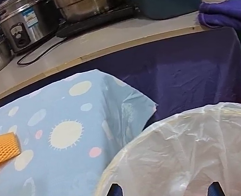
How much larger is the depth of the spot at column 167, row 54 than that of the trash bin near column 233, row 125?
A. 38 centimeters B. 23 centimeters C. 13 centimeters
A
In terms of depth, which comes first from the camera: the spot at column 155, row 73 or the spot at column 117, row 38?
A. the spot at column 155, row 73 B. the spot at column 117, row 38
B
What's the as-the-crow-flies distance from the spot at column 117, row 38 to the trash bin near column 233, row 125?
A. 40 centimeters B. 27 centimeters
A
